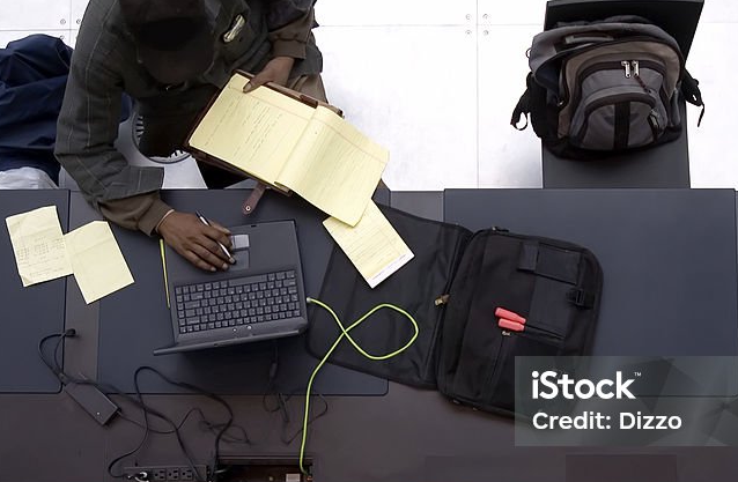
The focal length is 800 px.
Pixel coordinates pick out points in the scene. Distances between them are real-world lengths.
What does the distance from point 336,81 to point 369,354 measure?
1.09m

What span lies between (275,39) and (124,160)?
45 cm

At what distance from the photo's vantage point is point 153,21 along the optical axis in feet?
4.89

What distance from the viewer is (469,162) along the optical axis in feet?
7.90

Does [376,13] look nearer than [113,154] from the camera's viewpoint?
No

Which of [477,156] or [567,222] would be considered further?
[477,156]

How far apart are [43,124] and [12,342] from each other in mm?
602

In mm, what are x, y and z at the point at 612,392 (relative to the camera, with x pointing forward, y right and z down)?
(1651, 511, 318)

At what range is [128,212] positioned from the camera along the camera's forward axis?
5.70 feet

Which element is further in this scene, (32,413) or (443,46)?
(443,46)

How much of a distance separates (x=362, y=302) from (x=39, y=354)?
2.32 feet

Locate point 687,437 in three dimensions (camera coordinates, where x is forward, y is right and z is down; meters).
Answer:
(1.64, 0.67, 0.41)

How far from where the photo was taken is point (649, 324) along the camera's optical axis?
1.66 m

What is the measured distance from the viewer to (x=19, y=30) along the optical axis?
103 inches

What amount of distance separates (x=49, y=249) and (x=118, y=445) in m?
0.46

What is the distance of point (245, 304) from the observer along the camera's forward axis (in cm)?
170

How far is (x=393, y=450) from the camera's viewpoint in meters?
1.68

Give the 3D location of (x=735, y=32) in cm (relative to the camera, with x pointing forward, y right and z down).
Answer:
(243, 112, -63)

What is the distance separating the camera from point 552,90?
1817mm

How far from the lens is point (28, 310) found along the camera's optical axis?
1.77 metres

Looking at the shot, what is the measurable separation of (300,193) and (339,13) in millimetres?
1029
